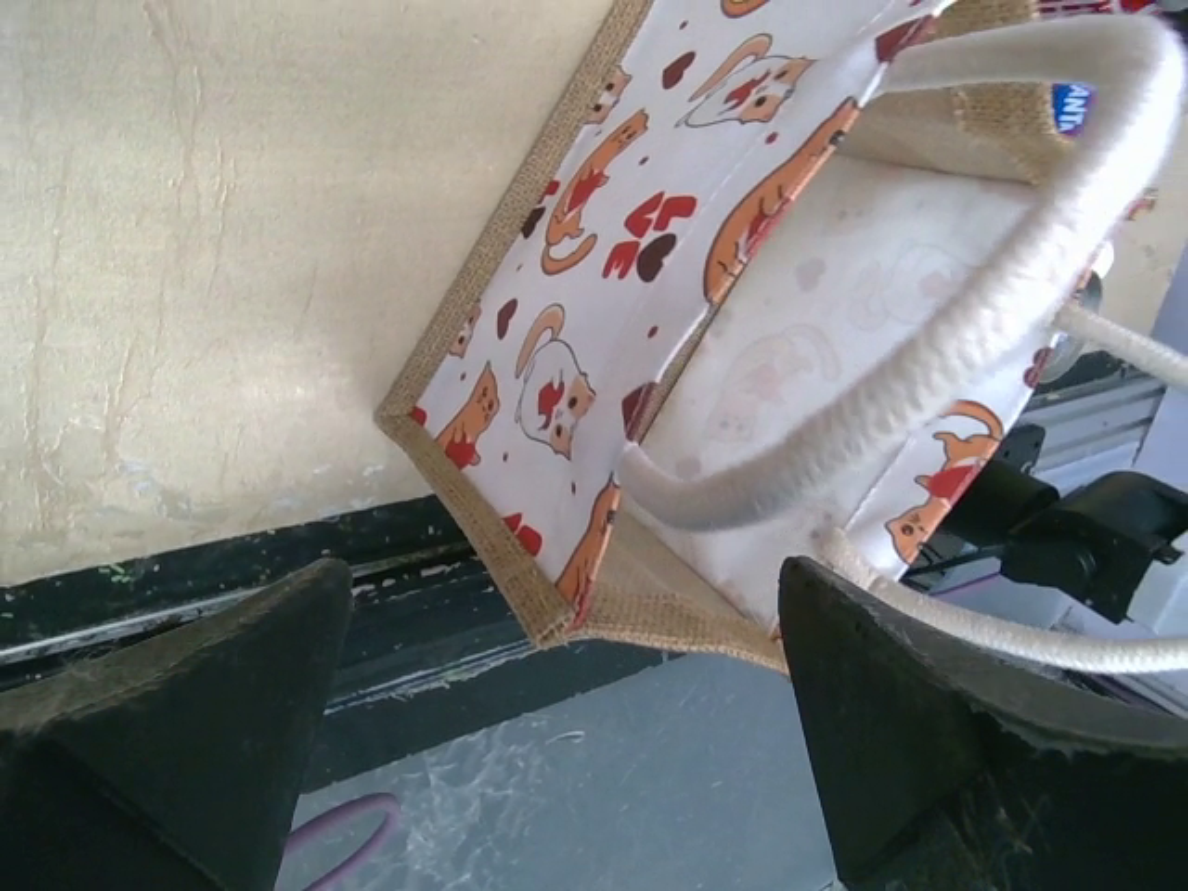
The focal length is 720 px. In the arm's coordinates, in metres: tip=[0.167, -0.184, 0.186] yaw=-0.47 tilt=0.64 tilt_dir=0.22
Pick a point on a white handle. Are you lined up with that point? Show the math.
White handle: at (1120, 54)
Spot straight below the gripper: (356, 350)
Error right in the picture ≈ 0.069 m
Error up in the picture ≈ 0.094 m
Picture right, in the arm's axes = (cos(yaw), sin(yaw)) = (cos(-0.47), sin(-0.47)) = (0.892, -0.453)
Picture up, in the arm's axes = (-sin(yaw), cos(yaw)) = (0.453, 0.892)
Move = error right × picture right + error up × picture up = 0.069 × (0.892, -0.453) + 0.094 × (0.453, 0.892) = (0.104, 0.053) m
New position = tip + move = (0.167, -0.184) + (0.104, 0.053) = (0.271, -0.131) m
Length of the move = √(0.104² + 0.053²) = 0.117 m
Lined up (within 0.02 m)? 0.117 ≥ 0.02, so no
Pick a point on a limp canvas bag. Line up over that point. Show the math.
Limp canvas bag: at (698, 116)
Spot straight below the gripper: (356, 350)
Error right in the picture ≈ 0.090 m
Error up in the picture ≈ 0.086 m
Picture right, in the arm's axes = (cos(yaw), sin(yaw)) = (cos(-0.47), sin(-0.47)) = (0.892, -0.453)
Picture up, in the arm's axes = (-sin(yaw), cos(yaw)) = (0.453, 0.892)
Move = error right × picture right + error up × picture up = 0.090 × (0.892, -0.453) + 0.086 × (0.453, 0.892) = (0.119, 0.036) m
New position = tip + move = (0.167, -0.184) + (0.119, 0.036) = (0.286, -0.148) m
Length of the move = √(0.119² + 0.036²) = 0.124 m
Lined up to begin with (within 0.02 m)? 0.124 ≥ 0.02, so no
